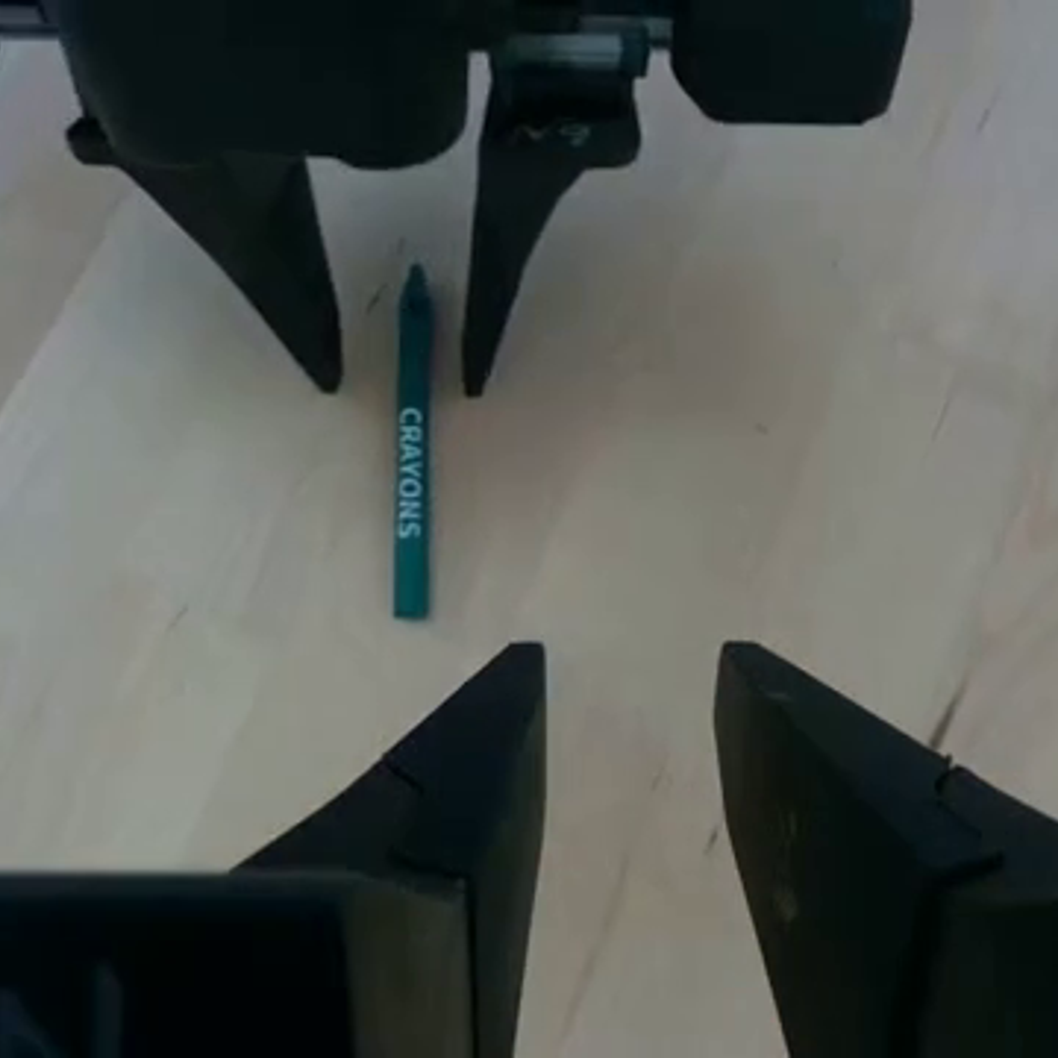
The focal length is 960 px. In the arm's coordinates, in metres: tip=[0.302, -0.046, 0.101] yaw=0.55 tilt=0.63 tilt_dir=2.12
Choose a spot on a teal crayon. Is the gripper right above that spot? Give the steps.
Teal crayon: at (412, 307)
Where the gripper would land: (591, 758)
Gap right in the picture ≈ -0.044 m
Gap up in the picture ≈ 0.112 m
Picture right, in the arm's axes = (cos(yaw), sin(yaw)) = (cos(0.55), sin(0.55)) = (0.853, 0.523)
Picture up, in the arm's axes = (-sin(yaw), cos(yaw)) = (-0.523, 0.853)
Move = gap right × picture right + gap up × picture up = -0.044 × (0.853, 0.523) + 0.112 × (-0.523, 0.853) = (-0.096, 0.073) m
Target = tip + move = (0.302, -0.046) + (-0.096, 0.073) = (0.206, 0.027) m
Distance to move = √((-0.096)² + 0.073²) = 0.121 m
Lined up (within 0.02 m)? 0.121 ≥ 0.02, so no
